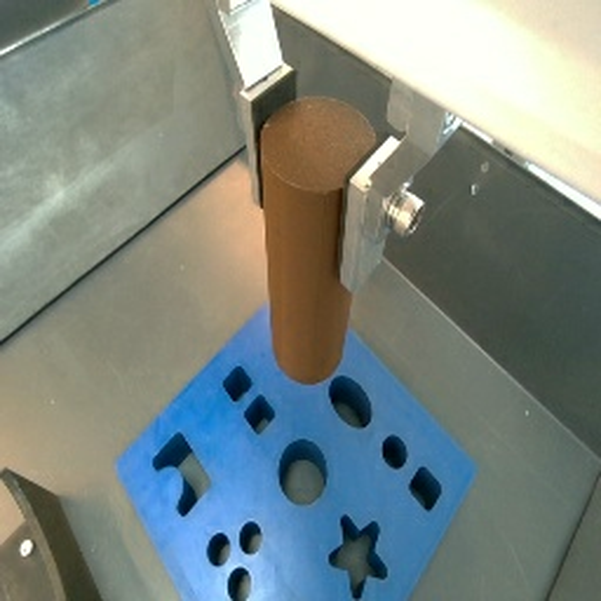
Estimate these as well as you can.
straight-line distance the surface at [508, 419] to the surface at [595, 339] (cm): 10
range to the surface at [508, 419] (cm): 39
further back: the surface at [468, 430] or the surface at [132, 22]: surface at [132, 22]
